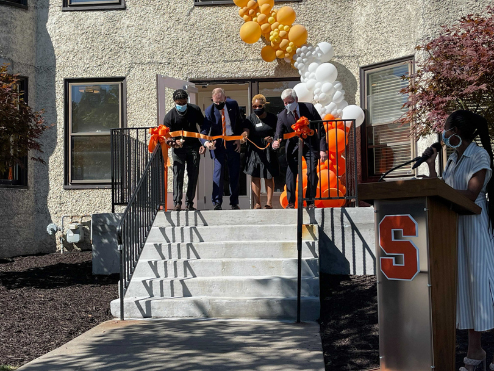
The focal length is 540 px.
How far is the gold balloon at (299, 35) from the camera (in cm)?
860.2
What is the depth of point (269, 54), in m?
8.984
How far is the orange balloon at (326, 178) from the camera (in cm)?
754.3
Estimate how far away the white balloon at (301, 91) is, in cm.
839.1
